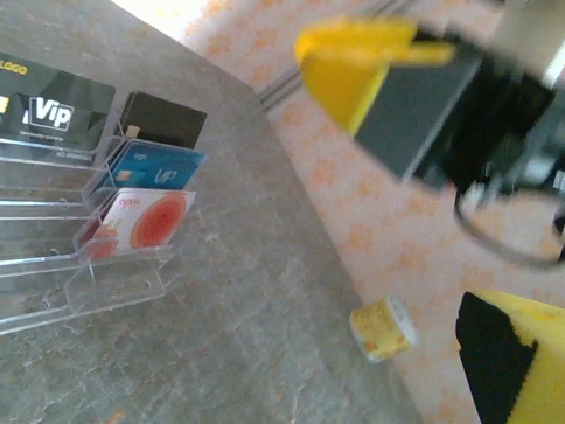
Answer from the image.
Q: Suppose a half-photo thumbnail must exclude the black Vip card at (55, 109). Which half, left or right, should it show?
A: Right
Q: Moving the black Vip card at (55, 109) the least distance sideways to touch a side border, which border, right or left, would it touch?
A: Left
